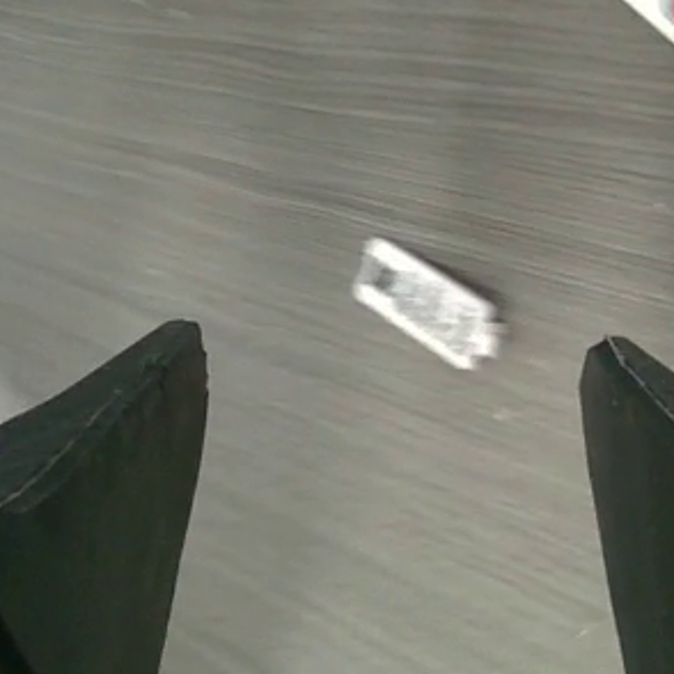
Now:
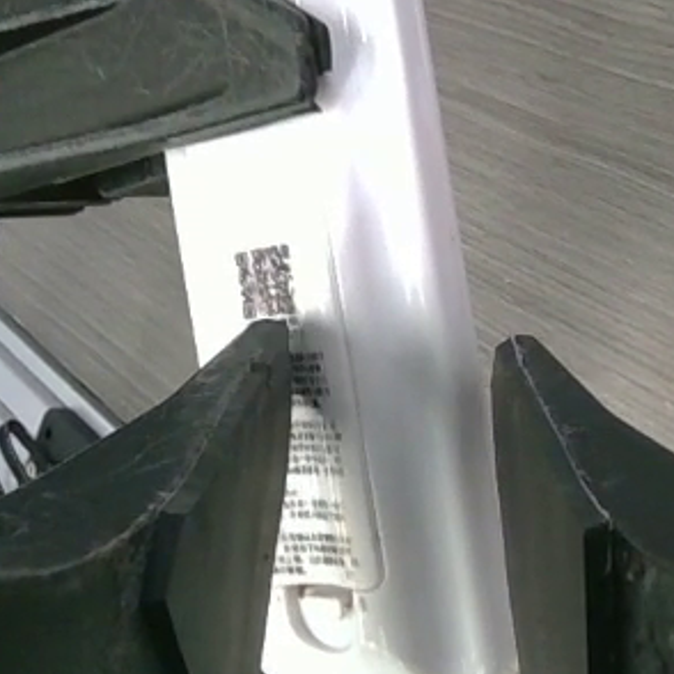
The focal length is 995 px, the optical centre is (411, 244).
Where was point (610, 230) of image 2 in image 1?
[339, 273]
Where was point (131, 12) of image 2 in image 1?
out of view
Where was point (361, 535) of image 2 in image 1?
out of view
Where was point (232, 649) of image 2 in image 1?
on the gripper
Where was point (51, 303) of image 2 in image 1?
out of view
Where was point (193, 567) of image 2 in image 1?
on the gripper
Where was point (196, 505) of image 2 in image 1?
on the gripper
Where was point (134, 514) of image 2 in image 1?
on the gripper
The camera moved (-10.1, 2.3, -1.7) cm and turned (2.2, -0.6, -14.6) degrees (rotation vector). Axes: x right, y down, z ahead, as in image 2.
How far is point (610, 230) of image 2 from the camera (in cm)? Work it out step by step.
In image 1: (339, 273)
Lens distortion: small
Without the rotation = (339, 273) rotated by (-2.2, 0.6, 14.6) degrees = (339, 293)
Disparity in x = 339 - 610 = -271 px
Pixels from centre = 339 - 411 = -72 px
Depth = (focal length × move right - pixels from centre × move ahead) / disparity = (995 × (-10.1) - (-72) × (-1.7)) / (-271) = (-10049.5 - 122.4) / (-271) = -10171.9 / (-271) = 37.5 cm
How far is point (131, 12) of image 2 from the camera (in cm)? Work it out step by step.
In image 1: out of view, so can't triangulate
Estimated depth ≈ 15.0 cm
